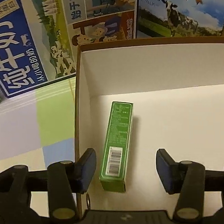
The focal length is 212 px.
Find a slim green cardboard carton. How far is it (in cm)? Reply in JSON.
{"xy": [118, 145], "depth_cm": 25.8}
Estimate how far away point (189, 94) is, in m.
0.380
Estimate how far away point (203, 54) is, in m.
0.325
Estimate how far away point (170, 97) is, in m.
0.375
